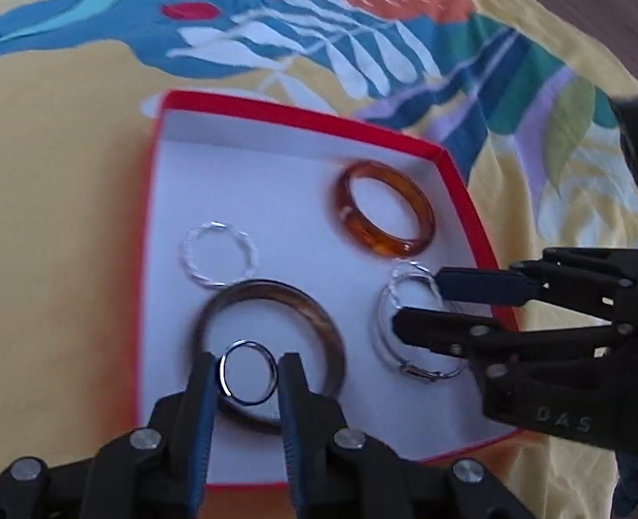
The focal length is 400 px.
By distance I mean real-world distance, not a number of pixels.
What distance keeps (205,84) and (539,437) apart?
338 millimetres

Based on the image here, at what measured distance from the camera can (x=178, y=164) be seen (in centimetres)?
22.2

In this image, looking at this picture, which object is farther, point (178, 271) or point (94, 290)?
point (178, 271)

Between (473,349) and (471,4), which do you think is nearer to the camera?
(473,349)

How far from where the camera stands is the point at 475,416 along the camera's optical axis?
0.702 ft

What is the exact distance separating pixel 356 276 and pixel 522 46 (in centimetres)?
44.0

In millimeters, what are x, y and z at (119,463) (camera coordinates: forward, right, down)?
(62, -37, 40)

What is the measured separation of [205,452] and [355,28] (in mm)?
486

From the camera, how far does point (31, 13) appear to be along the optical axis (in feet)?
0.842

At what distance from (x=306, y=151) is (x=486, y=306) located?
155 millimetres

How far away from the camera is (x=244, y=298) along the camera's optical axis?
0.194 metres

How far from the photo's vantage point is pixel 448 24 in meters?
0.459

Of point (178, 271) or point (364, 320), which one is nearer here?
point (178, 271)

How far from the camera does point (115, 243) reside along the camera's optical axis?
179mm

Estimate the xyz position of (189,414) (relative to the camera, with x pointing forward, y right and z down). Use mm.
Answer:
(84, -29, 37)

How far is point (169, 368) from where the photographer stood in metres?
0.161

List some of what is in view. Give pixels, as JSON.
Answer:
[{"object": "ring", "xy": [249, 372]}]

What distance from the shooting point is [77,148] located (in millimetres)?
200
